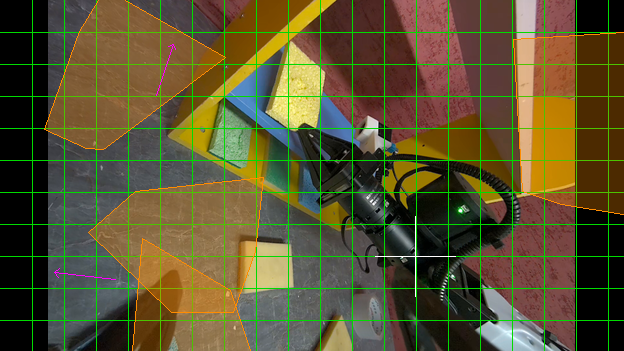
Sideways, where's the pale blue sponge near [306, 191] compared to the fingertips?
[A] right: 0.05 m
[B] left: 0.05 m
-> A
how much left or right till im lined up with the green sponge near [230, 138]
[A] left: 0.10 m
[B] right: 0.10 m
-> A
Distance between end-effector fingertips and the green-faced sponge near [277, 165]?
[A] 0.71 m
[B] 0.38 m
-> B
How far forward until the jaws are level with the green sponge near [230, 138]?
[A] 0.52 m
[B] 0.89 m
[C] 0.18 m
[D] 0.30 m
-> D
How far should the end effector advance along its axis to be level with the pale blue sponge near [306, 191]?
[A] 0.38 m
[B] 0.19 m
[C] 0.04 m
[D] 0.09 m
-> A
